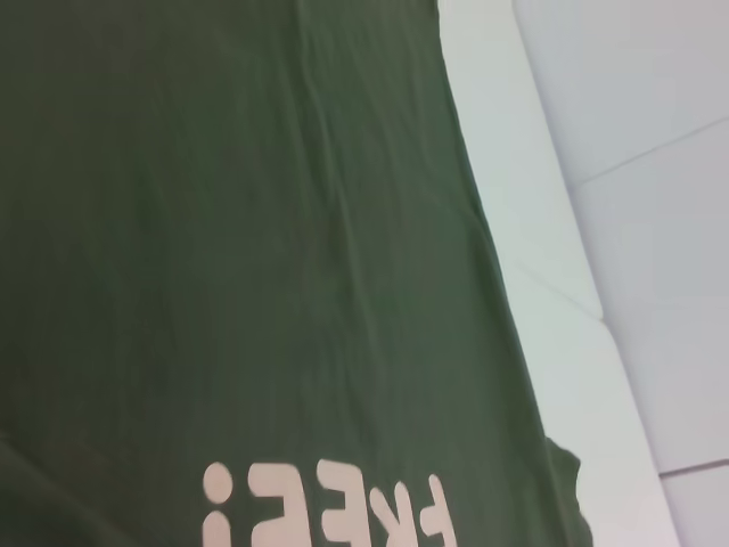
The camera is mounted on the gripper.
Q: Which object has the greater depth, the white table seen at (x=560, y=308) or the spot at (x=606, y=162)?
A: spot at (x=606, y=162)
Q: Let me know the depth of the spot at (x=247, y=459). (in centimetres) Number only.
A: 25.1
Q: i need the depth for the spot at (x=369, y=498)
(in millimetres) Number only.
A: 304
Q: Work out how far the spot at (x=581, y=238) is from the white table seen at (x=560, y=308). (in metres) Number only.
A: 0.208
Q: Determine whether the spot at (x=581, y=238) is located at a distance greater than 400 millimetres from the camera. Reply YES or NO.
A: YES
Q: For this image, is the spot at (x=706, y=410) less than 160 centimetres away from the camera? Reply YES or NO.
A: YES
